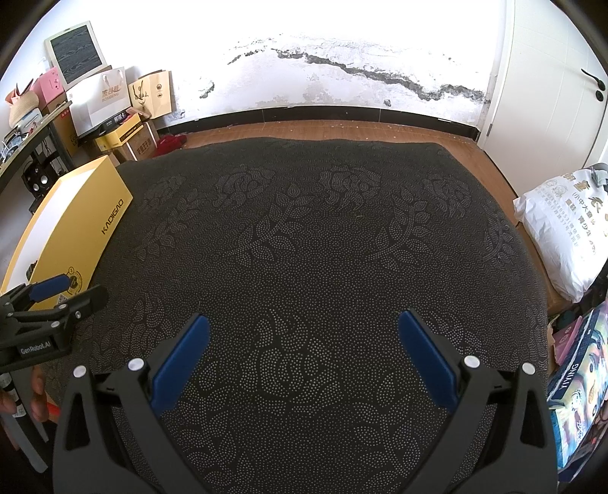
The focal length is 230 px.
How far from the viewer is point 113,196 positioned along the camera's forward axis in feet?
0.966

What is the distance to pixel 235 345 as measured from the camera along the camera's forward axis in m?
0.204

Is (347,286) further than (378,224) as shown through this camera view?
No

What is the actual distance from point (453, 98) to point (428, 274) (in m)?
1.644

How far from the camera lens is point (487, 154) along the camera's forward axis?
119.1 cm

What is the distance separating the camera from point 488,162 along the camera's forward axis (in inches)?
44.99

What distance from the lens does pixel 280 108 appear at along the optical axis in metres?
1.356

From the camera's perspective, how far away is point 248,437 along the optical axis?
0.150 m

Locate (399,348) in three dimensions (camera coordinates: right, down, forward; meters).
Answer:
(0.089, 0.094, 0.193)

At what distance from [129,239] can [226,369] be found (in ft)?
0.868

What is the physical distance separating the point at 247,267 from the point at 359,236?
0.439ft

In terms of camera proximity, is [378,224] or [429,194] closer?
[378,224]

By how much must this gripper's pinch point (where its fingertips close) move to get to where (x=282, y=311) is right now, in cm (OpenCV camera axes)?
(-2.3, 2.5, 9.4)

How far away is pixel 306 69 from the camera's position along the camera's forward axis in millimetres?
1131

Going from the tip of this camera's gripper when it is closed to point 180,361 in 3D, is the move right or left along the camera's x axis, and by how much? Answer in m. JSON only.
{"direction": "left", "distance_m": 0.051}

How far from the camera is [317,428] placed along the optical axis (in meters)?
0.156

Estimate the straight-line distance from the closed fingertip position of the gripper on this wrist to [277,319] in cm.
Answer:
9.9

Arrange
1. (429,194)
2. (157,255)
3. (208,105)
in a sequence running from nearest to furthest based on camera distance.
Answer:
1. (157,255)
2. (429,194)
3. (208,105)

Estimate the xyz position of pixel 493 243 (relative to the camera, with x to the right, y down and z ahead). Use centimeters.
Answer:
(27.0, -0.8, 25.4)

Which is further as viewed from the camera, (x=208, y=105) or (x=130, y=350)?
(x=208, y=105)

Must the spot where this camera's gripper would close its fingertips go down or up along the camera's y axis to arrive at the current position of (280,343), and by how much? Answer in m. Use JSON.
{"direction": "down", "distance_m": 0.052}

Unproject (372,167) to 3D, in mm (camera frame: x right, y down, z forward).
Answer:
(108, -132, 350)

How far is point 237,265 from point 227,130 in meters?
1.528

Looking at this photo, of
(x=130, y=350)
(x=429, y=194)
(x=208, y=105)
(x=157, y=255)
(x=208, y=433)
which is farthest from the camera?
(x=208, y=105)

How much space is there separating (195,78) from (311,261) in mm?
1644

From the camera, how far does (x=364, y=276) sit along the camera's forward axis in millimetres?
241

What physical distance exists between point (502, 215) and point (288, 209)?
35.4cm
